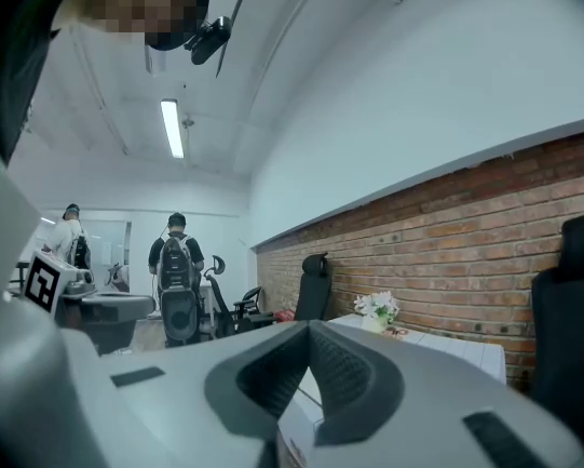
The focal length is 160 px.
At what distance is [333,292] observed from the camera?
1.181 m

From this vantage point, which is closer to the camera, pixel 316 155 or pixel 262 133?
pixel 316 155

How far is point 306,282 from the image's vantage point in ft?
4.217

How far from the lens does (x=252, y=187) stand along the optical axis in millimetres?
3585

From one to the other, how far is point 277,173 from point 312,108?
90.7 centimetres

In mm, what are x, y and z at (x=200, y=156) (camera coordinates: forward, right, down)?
(3119, -1993, -1668)

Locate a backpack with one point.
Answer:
(178, 272)

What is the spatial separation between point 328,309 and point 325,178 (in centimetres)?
101.5

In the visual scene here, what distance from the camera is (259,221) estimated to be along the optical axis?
108.65 inches

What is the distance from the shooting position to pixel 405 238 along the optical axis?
704 millimetres

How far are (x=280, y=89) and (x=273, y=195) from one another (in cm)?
144.5

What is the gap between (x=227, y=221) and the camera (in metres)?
3.477

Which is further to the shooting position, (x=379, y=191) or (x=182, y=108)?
(x=182, y=108)

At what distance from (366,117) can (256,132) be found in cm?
229.0

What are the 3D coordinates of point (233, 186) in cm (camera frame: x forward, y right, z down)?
(367.8, -137.7, -111.5)

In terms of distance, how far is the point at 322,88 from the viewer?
1.220m

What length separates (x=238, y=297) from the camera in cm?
313.1

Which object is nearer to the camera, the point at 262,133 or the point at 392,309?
the point at 392,309
